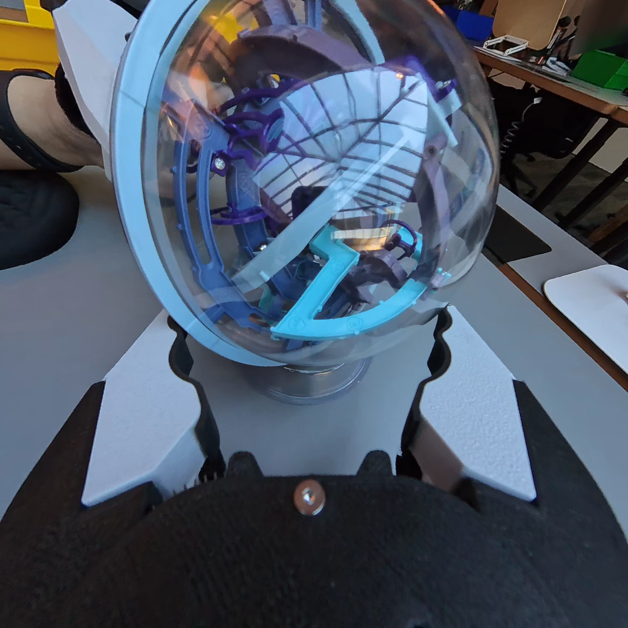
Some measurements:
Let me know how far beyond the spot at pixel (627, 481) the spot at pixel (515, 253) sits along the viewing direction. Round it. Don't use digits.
fourteen centimetres

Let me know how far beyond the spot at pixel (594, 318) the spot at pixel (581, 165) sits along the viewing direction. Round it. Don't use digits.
one hundred twelve centimetres

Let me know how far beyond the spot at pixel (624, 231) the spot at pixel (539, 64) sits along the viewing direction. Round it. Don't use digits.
fifty-three centimetres

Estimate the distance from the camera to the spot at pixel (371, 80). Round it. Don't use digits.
eight centimetres

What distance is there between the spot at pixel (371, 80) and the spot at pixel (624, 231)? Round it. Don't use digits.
one hundred thirty-one centimetres

